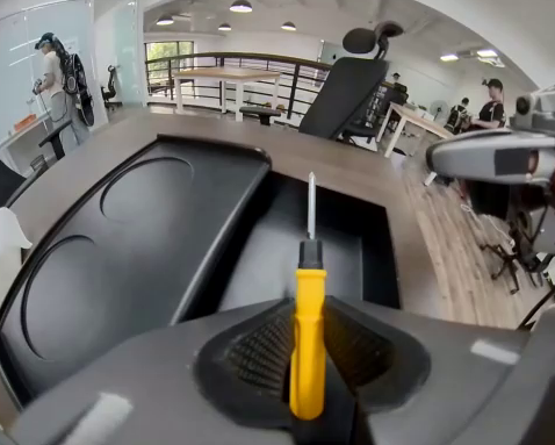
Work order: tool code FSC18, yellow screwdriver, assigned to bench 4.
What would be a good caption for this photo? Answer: A gripper holds a screwdriver over a table with a black tray in a bright open office.
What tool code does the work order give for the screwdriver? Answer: The tool code is FSC18.
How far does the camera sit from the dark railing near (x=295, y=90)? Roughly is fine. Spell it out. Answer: two hundred four centimetres
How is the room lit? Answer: Brightly, with ceiling lights and daylight from a window
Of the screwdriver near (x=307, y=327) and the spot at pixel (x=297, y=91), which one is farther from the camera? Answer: the spot at pixel (x=297, y=91)
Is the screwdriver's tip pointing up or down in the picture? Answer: Pointing up
